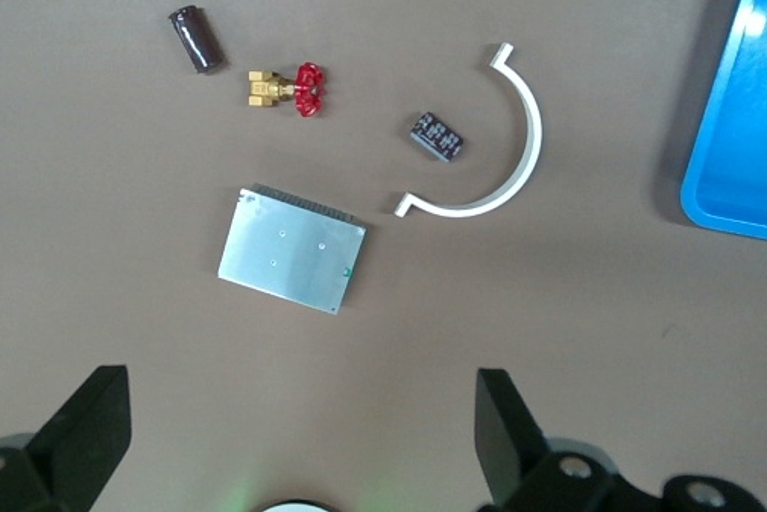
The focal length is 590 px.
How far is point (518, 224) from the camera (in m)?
0.613
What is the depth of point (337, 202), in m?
0.620
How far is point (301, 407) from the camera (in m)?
0.672
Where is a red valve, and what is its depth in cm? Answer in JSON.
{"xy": [309, 87], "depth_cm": 55.7}
